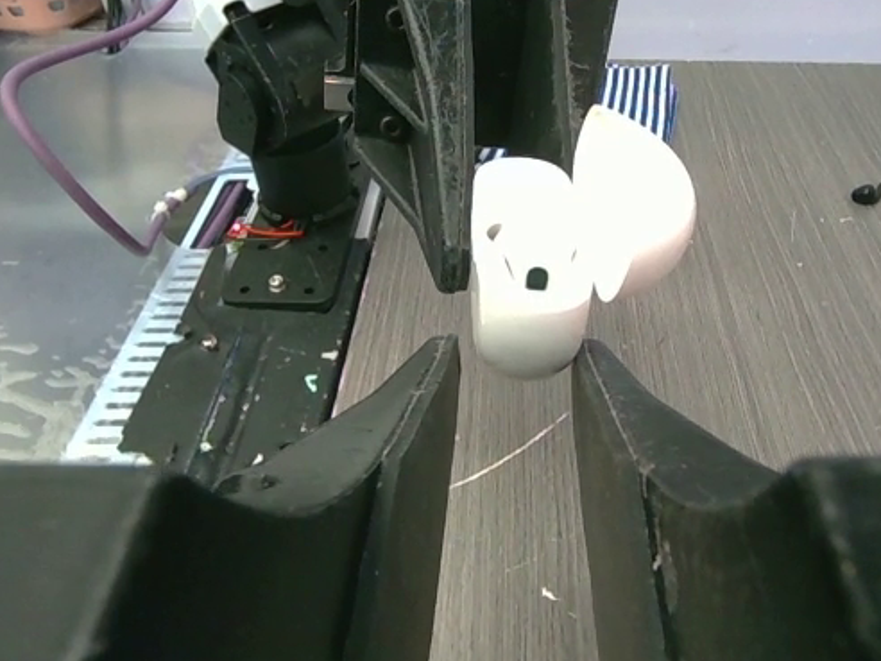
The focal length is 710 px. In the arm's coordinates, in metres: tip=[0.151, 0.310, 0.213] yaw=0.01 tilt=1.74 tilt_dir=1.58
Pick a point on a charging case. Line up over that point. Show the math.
Charging case: pixel (555, 240)
Spot straight below the gripper: (513, 351)
Offset right in the picture ≈ 0.006 m
Offset up in the picture ≈ -0.003 m
Picture right, in the arm's axes = (cos(yaw), sin(yaw)) = (cos(0.01), sin(0.01)) = (1.000, 0.010)
Picture up, in the arm's axes = (-sin(yaw), cos(yaw)) = (-0.010, 1.000)
Move = offset right · picture right + offset up · picture up = 0.006 · (1.000, 0.010) + (-0.003) · (-0.010, 1.000) = (0.006, -0.003) m
Goal = tip + move = (0.151, 0.310) + (0.006, -0.003) = (0.157, 0.307) m
Length of the move = √(0.006² + (-0.003)²) = 0.007 m
Already lined up (within 0.02 m)? 0.007 < 0.02, so yes
